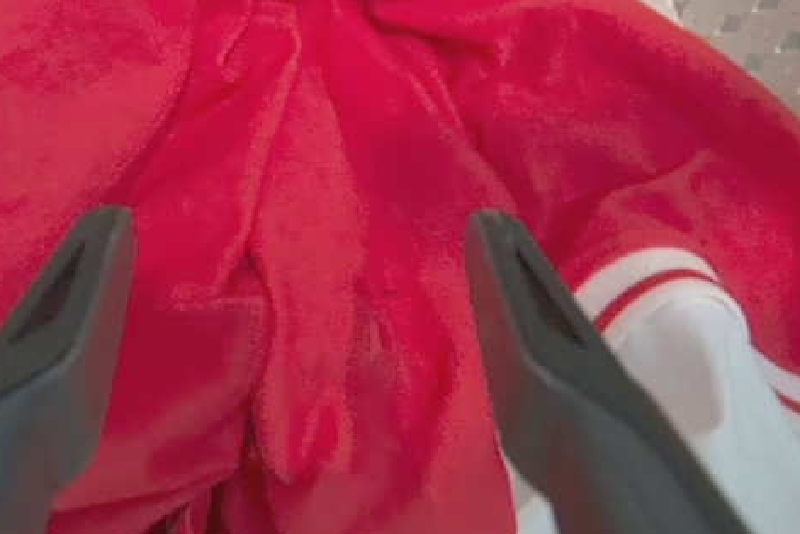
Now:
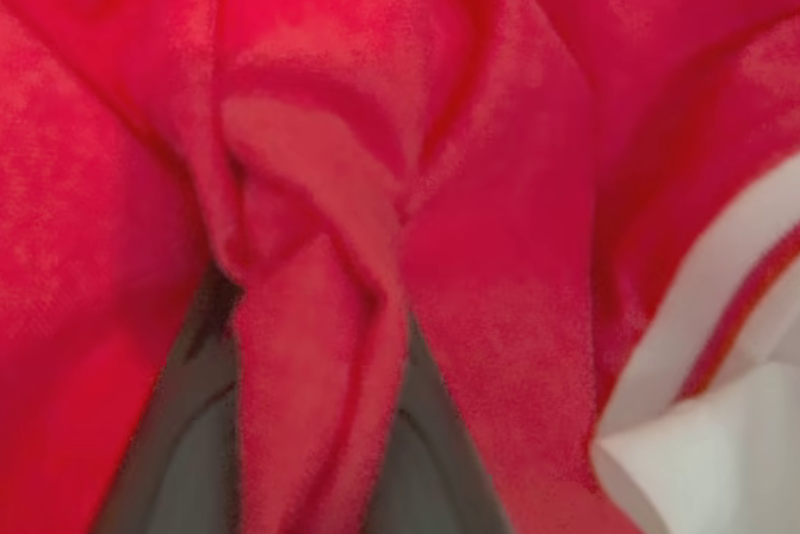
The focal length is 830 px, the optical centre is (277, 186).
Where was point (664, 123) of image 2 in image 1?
[556, 234]
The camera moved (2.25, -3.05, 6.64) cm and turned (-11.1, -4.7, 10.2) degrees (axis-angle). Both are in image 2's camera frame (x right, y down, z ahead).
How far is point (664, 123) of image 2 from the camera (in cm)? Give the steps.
Match in image 1: (556, 234)
Lens distortion: small
Corrected for the turn = (556, 234) rotated by (11.1, 4.7, -10.2) degrees = (628, 13)
Disparity in y = 13 - 123 = -110 px
Pixels from centre = 13 - 186 = -173 px
Depth = (focal length * move down - pixels from centre * move ahead) / disparity = (830 * (-3.05) - (-173) * 6.64) / (-110) = (-2531.5 - (-1148.72)) / (-110) = -1382.78 / (-110) = 12.6 cm
